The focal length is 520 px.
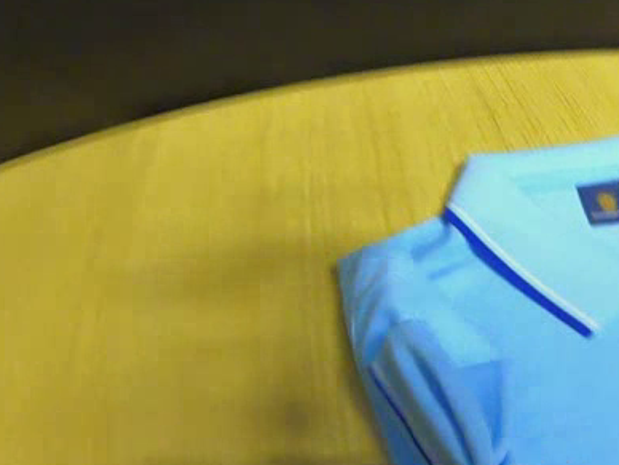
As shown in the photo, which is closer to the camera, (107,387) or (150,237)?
(107,387)

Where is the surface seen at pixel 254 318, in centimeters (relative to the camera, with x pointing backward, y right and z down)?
(-24.9, -2.8, 4.6)

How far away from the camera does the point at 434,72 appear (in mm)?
359

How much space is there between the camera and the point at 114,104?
0.352 metres

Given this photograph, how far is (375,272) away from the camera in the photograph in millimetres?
236

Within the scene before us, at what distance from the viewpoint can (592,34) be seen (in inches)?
12.40

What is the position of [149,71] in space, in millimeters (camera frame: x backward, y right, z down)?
(-323, -117, -119)

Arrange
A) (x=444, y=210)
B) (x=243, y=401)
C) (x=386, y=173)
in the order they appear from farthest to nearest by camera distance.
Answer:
(x=386, y=173), (x=444, y=210), (x=243, y=401)

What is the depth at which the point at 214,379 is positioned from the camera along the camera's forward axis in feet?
0.758

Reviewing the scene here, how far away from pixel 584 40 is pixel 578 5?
46 mm

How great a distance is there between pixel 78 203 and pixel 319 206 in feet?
0.615

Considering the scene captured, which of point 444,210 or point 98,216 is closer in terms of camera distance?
point 444,210

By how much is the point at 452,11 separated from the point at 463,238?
17.4cm

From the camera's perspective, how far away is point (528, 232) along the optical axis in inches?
9.29

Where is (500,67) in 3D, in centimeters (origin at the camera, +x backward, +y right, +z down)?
(-34.9, 13.3, -14.2)

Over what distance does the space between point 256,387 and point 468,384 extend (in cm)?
9.4

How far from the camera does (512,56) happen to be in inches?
13.59

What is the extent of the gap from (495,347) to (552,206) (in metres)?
0.098

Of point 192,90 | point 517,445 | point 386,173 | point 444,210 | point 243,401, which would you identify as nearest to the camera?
point 517,445

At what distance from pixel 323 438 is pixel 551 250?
0.145 metres

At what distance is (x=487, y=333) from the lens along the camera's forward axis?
8.13 inches

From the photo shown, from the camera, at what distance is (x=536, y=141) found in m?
0.290

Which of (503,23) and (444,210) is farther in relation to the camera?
(503,23)
